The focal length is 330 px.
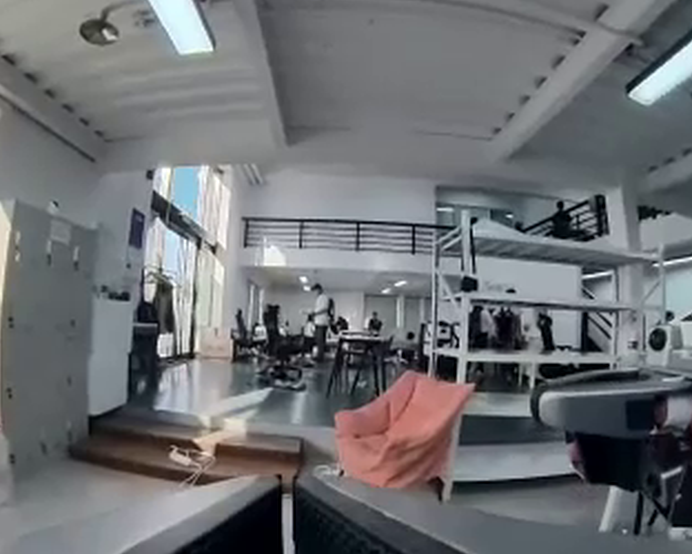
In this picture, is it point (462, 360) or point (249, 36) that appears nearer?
point (249, 36)

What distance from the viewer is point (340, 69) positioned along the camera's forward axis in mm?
2145

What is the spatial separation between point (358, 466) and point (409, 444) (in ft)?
1.259

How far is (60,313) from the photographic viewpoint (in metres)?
1.871

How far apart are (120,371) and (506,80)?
3.950 metres

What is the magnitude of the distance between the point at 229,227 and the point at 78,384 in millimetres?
3438

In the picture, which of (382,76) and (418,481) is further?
(382,76)

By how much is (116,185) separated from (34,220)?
171.5cm

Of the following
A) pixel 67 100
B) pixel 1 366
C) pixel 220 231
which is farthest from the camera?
pixel 220 231

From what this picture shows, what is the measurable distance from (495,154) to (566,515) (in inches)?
112.87

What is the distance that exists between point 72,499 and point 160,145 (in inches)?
117.94

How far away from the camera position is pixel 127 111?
7.736 ft

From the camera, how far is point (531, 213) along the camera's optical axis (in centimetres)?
579.3

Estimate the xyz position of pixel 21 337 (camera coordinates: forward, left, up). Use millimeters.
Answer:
(1485, 2014, -344)

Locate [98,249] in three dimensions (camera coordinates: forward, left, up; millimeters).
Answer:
(2351, 2052, 275)

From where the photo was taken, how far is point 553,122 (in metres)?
2.545

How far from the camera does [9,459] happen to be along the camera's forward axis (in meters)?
1.212

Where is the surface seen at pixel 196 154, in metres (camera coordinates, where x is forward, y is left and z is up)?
(2.796, 1.333, 1.157)

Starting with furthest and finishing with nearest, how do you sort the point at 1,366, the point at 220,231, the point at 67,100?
the point at 220,231 > the point at 67,100 > the point at 1,366

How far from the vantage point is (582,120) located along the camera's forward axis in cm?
244.3

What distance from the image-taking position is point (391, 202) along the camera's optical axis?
17.855 ft

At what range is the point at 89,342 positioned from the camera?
218.8 cm

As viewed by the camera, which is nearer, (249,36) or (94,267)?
(249,36)
